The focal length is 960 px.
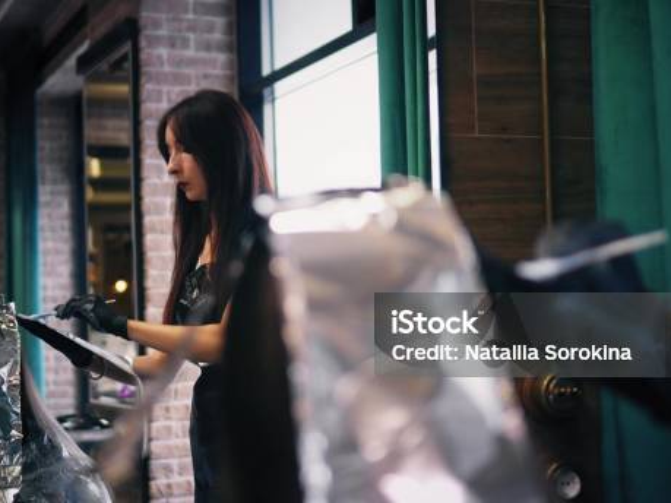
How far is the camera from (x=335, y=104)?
378cm

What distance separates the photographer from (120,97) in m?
5.38

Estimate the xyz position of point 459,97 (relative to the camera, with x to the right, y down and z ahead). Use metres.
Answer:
(0.27, -0.34, 2.13)

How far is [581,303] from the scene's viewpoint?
3.08 ft

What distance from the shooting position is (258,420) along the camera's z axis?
2.32 ft

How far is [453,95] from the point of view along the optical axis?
6.97ft

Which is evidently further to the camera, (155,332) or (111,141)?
(111,141)

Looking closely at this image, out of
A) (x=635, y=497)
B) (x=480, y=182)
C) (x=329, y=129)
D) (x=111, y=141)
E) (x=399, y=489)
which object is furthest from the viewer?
(x=111, y=141)

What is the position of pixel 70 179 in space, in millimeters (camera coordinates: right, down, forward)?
(-1869, -512, 6706)

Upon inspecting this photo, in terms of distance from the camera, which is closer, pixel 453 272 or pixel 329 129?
pixel 453 272

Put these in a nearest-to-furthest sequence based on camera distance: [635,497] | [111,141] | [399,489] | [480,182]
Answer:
[399,489] → [635,497] → [480,182] → [111,141]

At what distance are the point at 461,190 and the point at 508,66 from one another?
0.99 feet

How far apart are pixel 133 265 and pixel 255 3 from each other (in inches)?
51.1

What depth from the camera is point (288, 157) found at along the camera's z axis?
4.19m

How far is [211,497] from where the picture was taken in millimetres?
2173

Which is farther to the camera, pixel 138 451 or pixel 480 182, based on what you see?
pixel 138 451

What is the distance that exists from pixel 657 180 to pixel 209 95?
3.40 feet

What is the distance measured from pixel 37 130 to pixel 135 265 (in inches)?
108

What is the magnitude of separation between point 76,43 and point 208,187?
11.2ft

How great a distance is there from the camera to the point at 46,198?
657 cm

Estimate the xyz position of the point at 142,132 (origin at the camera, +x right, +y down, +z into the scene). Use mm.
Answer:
(-853, -527, 4209)

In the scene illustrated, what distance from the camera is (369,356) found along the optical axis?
2.34 ft

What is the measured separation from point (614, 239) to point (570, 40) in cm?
138
